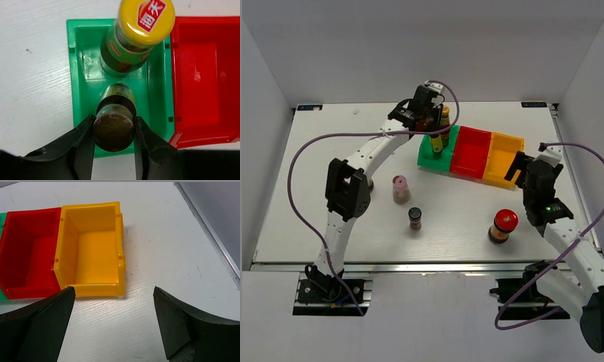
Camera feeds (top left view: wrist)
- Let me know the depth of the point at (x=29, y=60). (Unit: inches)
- 11.2 inches.
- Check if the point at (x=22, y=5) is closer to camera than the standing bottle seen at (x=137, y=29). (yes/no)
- No.
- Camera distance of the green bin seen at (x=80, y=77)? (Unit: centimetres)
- 22.3 centimetres.
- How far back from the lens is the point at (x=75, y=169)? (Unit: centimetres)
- 8.2 centimetres.
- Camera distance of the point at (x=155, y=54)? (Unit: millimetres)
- 252 millimetres.
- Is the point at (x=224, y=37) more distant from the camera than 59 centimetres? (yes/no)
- No.
